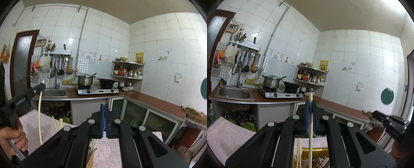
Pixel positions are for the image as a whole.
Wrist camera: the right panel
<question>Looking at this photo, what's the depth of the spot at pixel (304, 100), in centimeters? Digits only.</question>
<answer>135.3</answer>
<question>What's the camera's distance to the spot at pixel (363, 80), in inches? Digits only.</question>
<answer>55.9</answer>
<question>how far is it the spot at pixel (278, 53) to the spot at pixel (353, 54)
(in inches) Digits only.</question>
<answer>64.5</answer>
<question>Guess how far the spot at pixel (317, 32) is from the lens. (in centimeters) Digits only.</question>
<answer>215.5</answer>
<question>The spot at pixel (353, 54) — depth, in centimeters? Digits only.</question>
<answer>159.2</answer>
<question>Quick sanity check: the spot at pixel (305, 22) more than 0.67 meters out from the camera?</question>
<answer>yes</answer>
